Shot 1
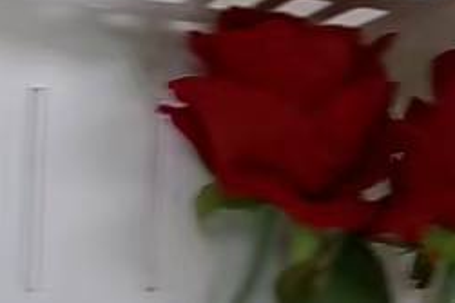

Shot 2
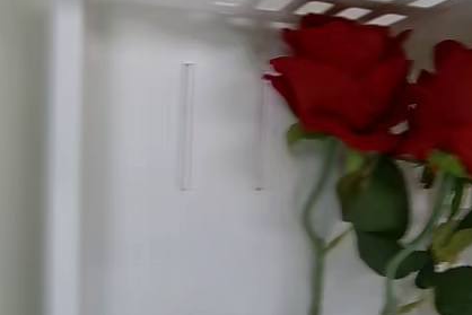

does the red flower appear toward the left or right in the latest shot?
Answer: right
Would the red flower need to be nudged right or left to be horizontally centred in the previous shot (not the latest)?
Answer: left
